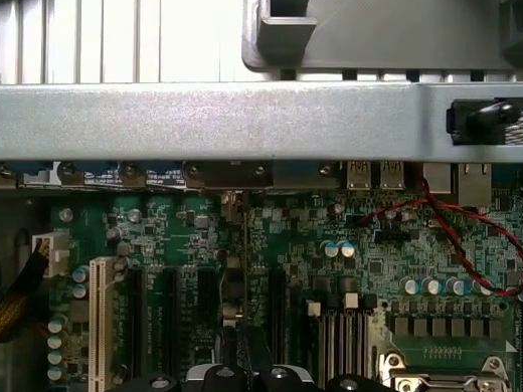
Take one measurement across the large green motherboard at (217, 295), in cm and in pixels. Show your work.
Actual span ≈ 27.4 cm
Edges: (50, 287), (518, 311)
Span in pixels = sqrt((518 - 50)^2 + (311 - 287)^2) = 469 px
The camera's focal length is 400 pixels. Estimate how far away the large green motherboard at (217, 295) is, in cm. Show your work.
Distance = focal length * actual span / span in pixels = 400 * 27.4 / 469 = 23.4 cm
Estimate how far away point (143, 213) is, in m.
0.237
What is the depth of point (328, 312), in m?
0.217
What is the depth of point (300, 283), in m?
0.232
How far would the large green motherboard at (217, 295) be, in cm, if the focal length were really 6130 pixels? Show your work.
Distance = focal length * actual span / span in pixels = 6130 * 27.4 / 469 = 358.1 cm
